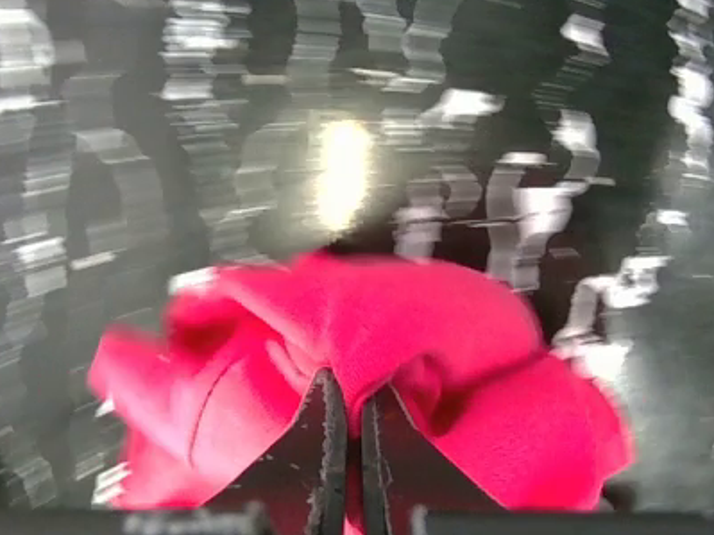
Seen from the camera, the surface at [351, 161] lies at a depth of 277 millimetres.
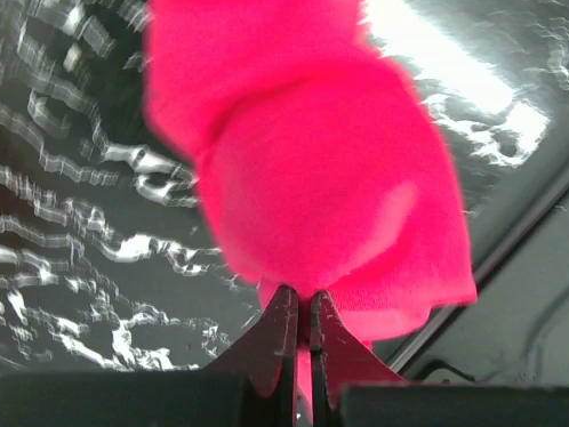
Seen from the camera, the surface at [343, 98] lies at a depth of 193 millimetres.
